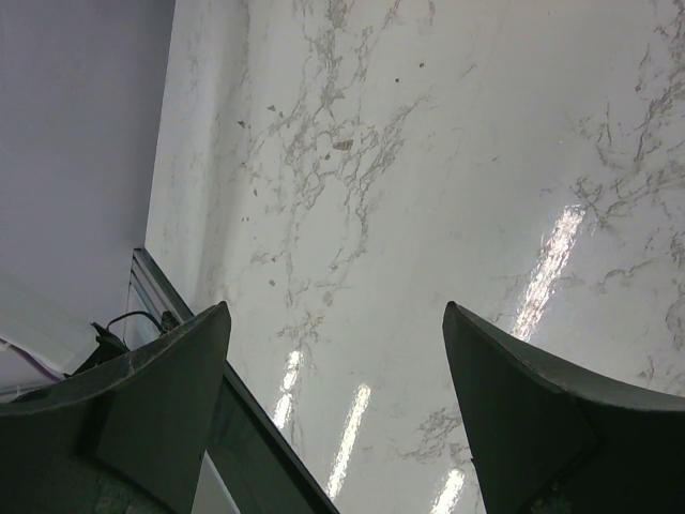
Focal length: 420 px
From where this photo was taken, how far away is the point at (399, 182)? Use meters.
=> 0.31 meters
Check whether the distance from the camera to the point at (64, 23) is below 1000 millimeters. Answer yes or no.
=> yes
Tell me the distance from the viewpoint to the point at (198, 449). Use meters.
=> 0.12 meters
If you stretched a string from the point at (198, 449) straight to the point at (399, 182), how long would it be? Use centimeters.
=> 24 centimeters
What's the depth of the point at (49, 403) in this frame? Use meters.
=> 0.07 meters
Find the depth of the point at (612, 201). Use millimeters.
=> 208 millimeters
